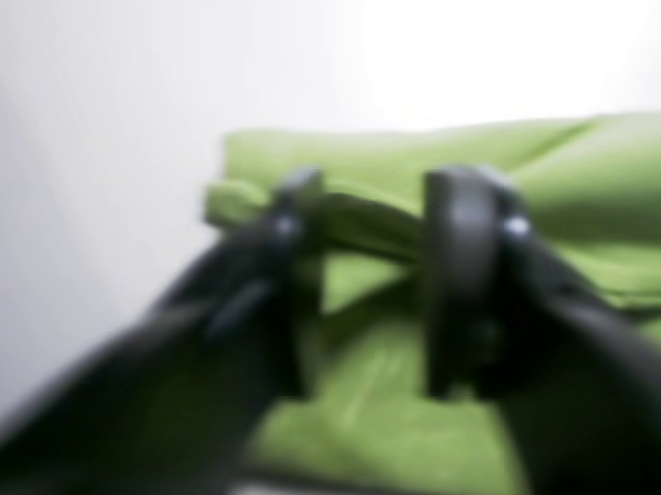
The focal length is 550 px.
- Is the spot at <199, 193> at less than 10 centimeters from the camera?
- no
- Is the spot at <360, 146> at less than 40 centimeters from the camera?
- yes
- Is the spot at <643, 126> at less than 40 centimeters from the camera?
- yes
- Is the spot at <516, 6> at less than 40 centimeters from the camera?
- yes
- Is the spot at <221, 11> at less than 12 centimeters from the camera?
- no
